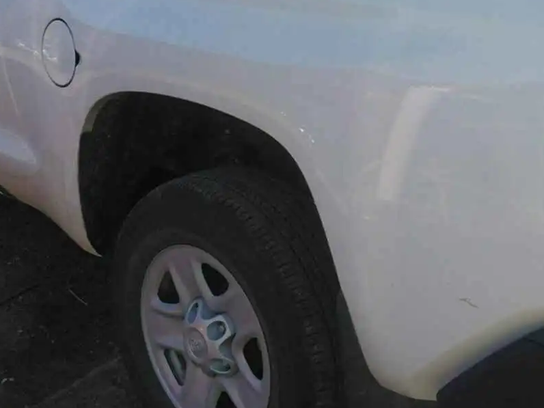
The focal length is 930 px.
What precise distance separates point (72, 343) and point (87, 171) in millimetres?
927

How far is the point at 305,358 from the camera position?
2227 millimetres

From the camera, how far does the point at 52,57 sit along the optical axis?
2703 mm

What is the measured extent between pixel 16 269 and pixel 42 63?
1.53m

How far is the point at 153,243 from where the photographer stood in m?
2.57

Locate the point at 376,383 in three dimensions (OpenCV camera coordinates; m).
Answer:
(0.25, 0.42, 2.25)

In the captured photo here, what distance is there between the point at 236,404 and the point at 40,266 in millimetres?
1813

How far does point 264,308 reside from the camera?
88.8 inches

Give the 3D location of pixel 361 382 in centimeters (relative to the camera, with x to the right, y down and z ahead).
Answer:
(21, 42, 225)

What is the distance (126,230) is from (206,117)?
420 mm

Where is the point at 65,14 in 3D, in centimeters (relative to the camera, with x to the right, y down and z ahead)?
(-58, -53, 262)

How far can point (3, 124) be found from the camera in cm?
309

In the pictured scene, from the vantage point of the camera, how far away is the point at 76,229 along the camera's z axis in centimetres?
294

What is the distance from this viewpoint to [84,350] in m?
3.44

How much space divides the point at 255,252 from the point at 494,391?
0.66m

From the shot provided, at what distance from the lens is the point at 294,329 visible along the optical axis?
2.22m

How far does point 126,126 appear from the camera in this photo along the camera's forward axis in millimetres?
2735
